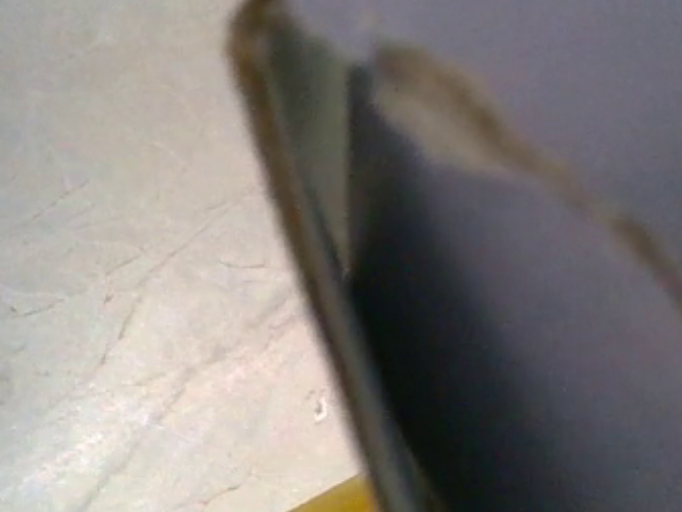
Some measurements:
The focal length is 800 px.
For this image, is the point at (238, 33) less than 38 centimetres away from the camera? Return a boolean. true
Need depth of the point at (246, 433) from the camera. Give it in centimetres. 27.4 centimetres
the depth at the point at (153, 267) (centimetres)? 24.4 centimetres
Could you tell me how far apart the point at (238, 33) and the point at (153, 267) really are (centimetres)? 7.4 centimetres
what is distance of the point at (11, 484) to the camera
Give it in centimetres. 23.6 centimetres
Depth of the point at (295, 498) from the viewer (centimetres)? 29.2 centimetres
